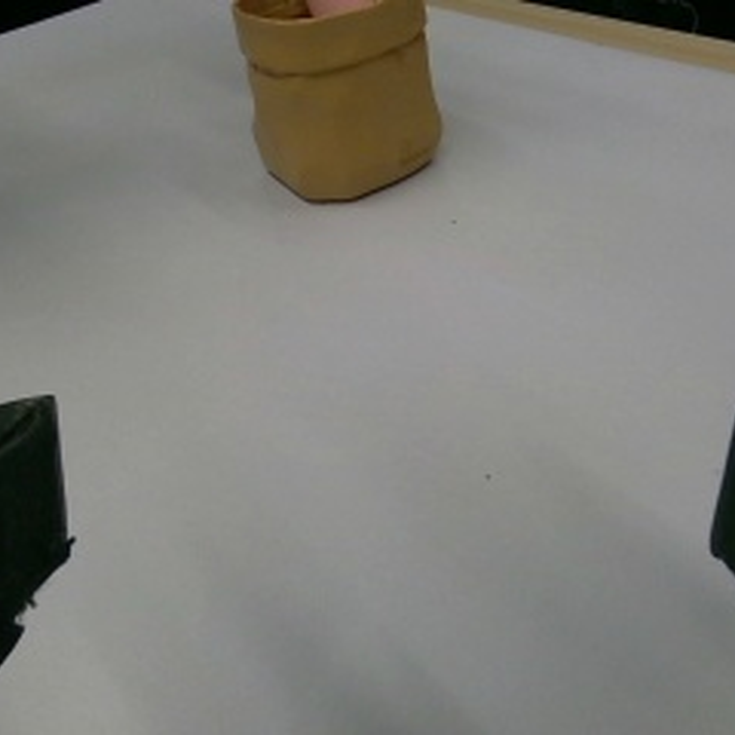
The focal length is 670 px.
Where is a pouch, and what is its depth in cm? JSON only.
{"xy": [347, 105], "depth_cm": 26.2}
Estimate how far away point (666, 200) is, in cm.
26.8
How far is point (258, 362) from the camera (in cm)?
22.7
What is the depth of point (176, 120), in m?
0.375
